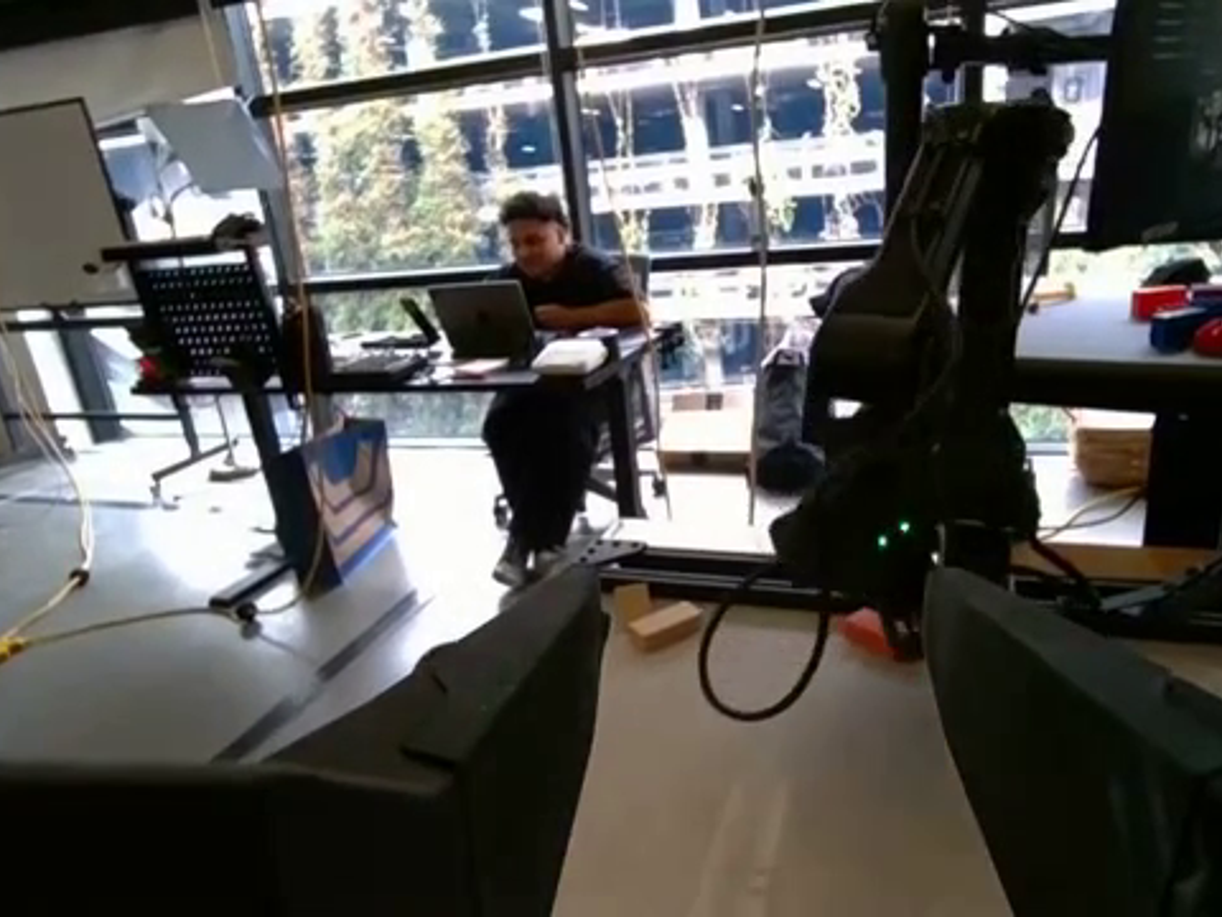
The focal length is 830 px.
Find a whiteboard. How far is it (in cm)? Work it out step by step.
Position in the image: (6, 164)
Endpoints: (1, 114), (34, 307)
Size in pixels = sqrt((34 - 1)^2 + (307 - 114)^2) = 196 px
True size ≈ 81.1 cm
Depth = focal length * true size / size in pixels = 830 * 81.1 / 196 = 343.4 cm
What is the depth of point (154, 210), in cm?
358.0
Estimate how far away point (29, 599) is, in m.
3.031
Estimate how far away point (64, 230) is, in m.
3.539
